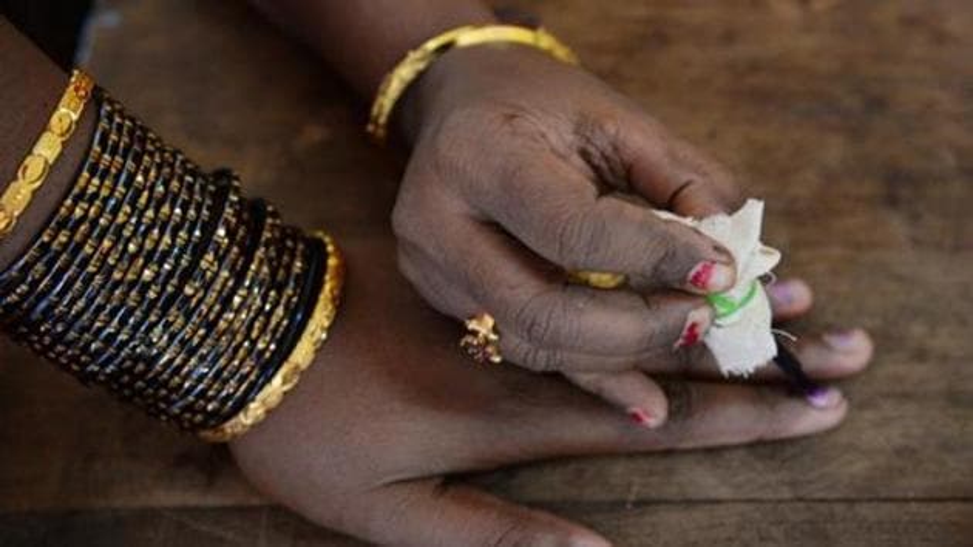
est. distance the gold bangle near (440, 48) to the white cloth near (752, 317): 129 mm
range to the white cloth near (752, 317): 423 mm
